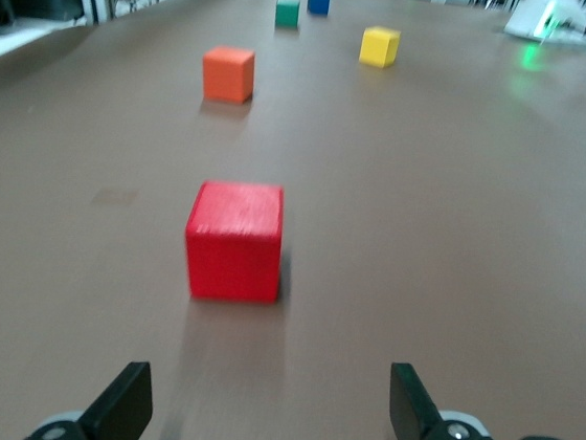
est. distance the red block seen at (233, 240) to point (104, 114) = 29.4 cm
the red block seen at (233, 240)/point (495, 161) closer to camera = The red block seen at (233, 240)
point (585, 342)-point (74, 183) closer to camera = Point (585, 342)
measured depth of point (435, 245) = 29.0 cm
